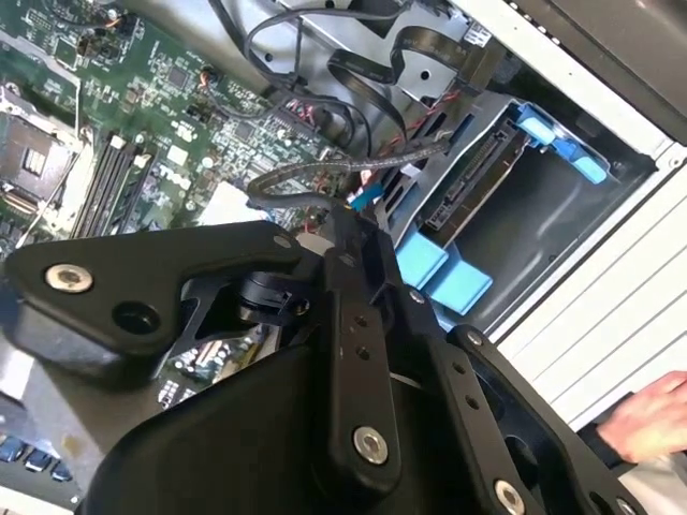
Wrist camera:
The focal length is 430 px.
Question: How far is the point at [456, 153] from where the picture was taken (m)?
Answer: About 0.207 m.

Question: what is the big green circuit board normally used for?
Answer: it connects a computer's parts so they can work together.

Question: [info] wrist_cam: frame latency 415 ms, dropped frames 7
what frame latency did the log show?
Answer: 415 ms

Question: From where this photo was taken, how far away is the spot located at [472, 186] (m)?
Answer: About 0.205 m.

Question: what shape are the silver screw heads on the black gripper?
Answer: they're round, with a small socket in the middle.

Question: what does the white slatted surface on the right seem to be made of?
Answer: painted wood or plastic

